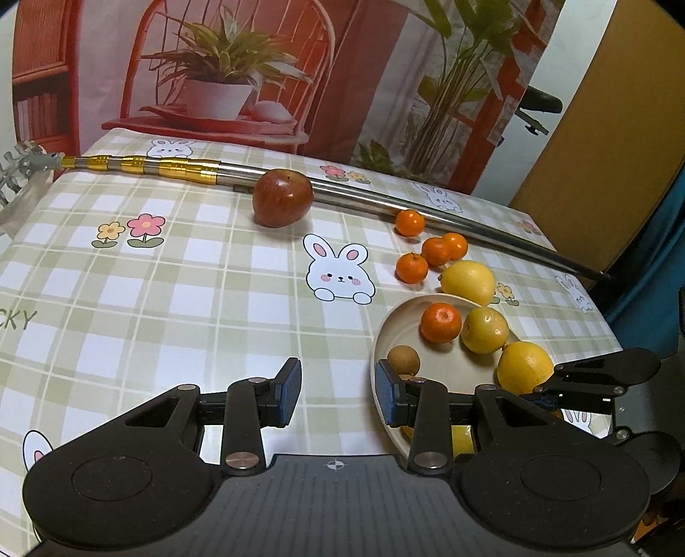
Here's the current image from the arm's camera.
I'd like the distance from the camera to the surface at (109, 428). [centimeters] 6.1 cm.
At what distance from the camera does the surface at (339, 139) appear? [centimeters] 71.3 cm.
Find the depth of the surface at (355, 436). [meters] 0.225 m.
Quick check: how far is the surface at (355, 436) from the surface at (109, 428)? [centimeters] 19.5 cm.
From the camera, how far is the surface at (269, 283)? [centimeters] 30.6 cm.
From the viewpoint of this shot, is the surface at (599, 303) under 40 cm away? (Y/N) N.
